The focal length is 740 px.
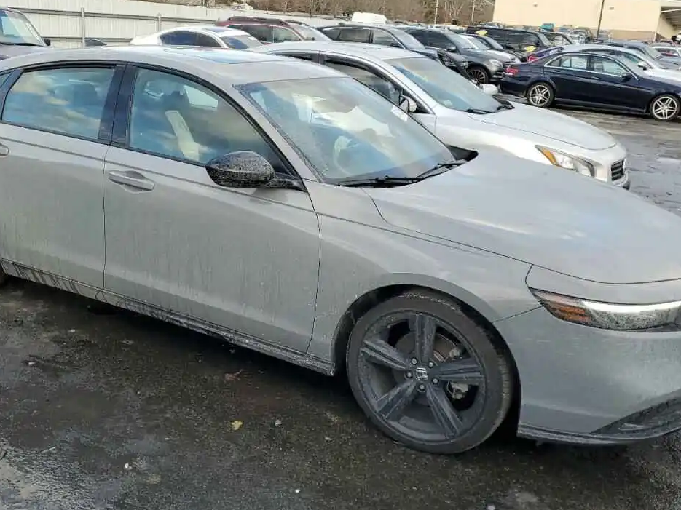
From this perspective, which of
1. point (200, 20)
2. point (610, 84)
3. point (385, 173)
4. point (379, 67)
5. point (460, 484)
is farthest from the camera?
point (200, 20)

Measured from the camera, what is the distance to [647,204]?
4.01m

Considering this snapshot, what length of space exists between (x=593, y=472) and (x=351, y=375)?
1.17 metres

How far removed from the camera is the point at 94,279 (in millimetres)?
4118

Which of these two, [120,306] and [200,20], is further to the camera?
[200,20]

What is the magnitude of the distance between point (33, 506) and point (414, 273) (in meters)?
1.82

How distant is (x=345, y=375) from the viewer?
3.99m

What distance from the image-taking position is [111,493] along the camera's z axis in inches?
117

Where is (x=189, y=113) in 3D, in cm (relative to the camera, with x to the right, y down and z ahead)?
(-80, -76, 387)

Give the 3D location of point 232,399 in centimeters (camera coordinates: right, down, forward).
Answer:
(-56, 74, 377)

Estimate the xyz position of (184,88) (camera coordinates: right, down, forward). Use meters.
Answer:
(-0.84, -0.89, 3.90)

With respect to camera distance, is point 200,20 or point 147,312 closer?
point 147,312

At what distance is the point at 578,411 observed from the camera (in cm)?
306

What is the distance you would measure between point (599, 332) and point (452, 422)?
0.76 meters

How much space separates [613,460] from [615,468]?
0.22 ft

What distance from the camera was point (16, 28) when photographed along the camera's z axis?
38.2 feet

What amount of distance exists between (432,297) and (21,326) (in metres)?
2.66

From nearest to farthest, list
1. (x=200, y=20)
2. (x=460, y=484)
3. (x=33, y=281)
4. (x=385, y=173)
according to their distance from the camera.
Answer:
(x=460, y=484)
(x=385, y=173)
(x=33, y=281)
(x=200, y=20)

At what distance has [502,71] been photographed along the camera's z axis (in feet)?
73.5

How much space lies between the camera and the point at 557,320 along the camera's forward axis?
2996mm

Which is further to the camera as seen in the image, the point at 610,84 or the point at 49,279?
the point at 610,84

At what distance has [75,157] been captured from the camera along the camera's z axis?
4.02m

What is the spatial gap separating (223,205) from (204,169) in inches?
9.2
